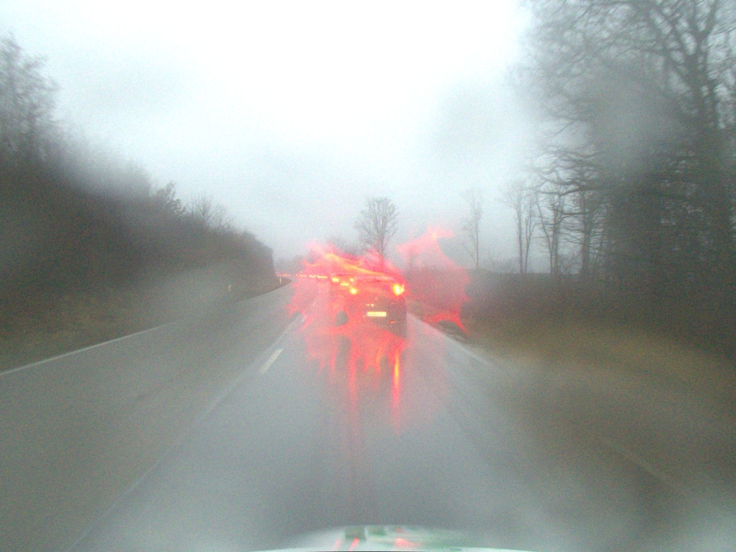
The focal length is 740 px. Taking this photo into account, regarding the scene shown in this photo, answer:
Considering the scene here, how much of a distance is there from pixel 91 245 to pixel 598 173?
59.1 ft

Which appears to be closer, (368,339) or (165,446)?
(165,446)

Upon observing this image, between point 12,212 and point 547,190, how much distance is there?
19.8 m

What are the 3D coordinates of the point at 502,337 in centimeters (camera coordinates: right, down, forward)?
(315, 138, 1740)

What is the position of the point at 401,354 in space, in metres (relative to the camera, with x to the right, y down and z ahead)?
(0.84, 1.88, 18.62)

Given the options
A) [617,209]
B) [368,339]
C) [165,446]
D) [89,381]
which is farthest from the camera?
[617,209]

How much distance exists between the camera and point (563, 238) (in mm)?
26900

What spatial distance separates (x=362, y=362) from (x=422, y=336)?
1.62 metres

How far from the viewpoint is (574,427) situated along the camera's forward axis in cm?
770

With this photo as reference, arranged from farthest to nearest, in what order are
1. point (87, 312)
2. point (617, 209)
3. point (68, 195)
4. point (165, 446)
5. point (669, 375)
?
point (68, 195) > point (87, 312) > point (617, 209) > point (669, 375) > point (165, 446)

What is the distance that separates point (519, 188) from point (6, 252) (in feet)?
64.4

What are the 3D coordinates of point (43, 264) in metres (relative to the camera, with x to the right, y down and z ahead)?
(-10.29, -0.34, 23.51)

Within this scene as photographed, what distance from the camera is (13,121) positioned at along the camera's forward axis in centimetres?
2226

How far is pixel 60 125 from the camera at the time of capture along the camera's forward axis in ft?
77.9

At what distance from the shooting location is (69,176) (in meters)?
26.6

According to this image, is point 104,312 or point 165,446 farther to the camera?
point 104,312

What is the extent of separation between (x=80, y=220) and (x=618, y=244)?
18791mm

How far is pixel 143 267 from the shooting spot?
3572 centimetres

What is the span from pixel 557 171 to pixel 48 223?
61.4 feet

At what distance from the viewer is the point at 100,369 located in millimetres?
11830

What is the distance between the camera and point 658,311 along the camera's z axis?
18.3 meters

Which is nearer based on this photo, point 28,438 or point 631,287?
point 28,438

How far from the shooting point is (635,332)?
18.6 metres
